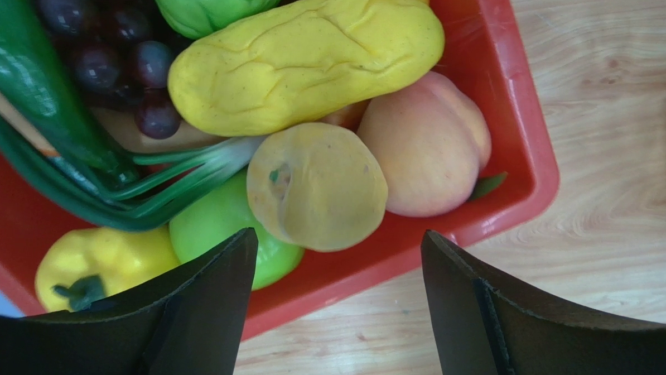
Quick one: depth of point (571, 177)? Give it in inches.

About 10.2 in from the camera.

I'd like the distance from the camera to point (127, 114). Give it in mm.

About 182 mm from the camera.

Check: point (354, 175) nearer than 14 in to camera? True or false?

True

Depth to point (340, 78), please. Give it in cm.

Depth: 14.6 cm.

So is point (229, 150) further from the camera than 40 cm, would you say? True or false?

False

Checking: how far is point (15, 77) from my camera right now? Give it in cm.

13.5 cm, roughly.

